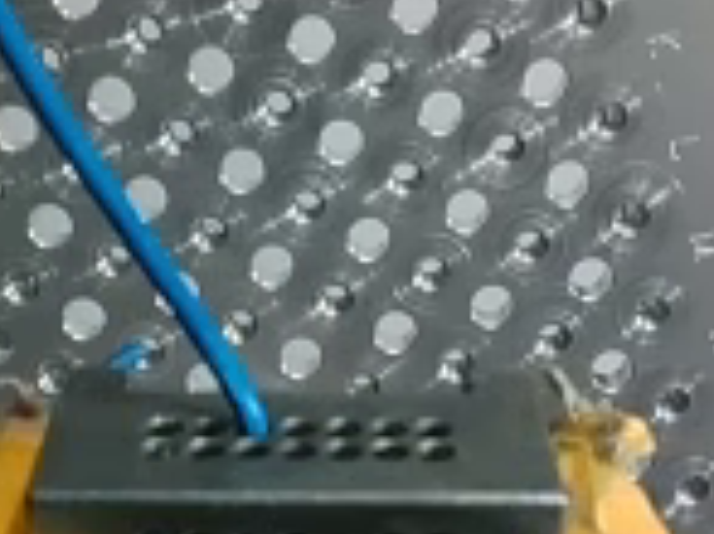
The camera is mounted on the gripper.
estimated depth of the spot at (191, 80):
28.0cm
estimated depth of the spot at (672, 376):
29.7cm
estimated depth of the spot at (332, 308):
29.4cm
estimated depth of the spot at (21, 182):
28.5cm
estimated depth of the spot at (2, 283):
29.0cm
